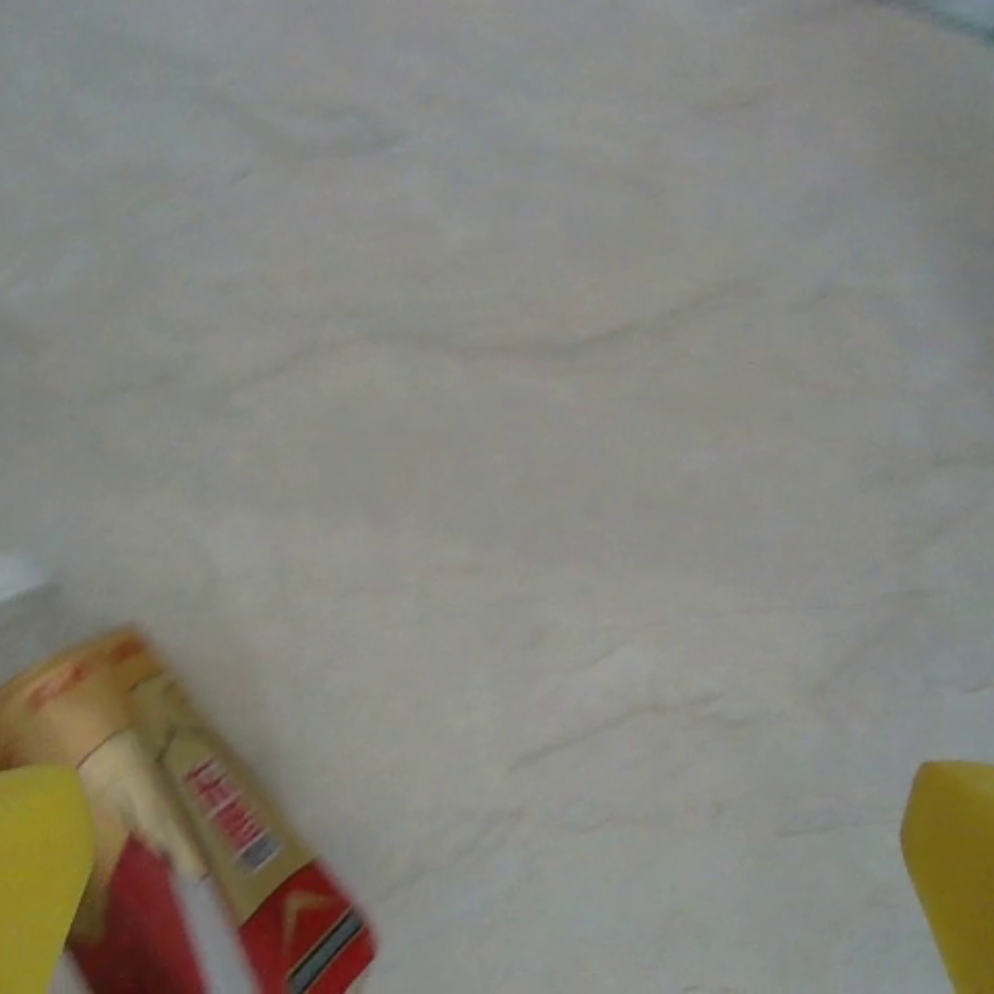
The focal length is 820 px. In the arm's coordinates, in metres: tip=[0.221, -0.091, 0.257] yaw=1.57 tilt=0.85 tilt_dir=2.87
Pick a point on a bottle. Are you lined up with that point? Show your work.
Bottle: pixel (208, 899)
Spot straight below the gripper: (312, 804)
Error right in the picture ≈ -0.034 m
Error up in the picture ≈ -0.025 m
Picture right, in the arm's axes = (cos(yaw), sin(yaw)) = (cos(1.57), sin(1.57)) = (0.001, 1.000)
Picture up, in the arm's axes = (-sin(yaw), cos(yaw)) = (-1.000, 0.001)
Move = error right × picture right + error up × picture up = -0.034 × (0.001, 1.000) + (-0.025) × (-1.000, 0.001) = (0.025, -0.034) m
New position = tip + move = (0.221, -0.091) + (0.025, -0.034) = (0.246, -0.125) m
Distance to move = √(0.025² + (-0.034)²) = 0.042 m
Lined up (within 0.02 m)? 0.042 ≥ 0.02, so no
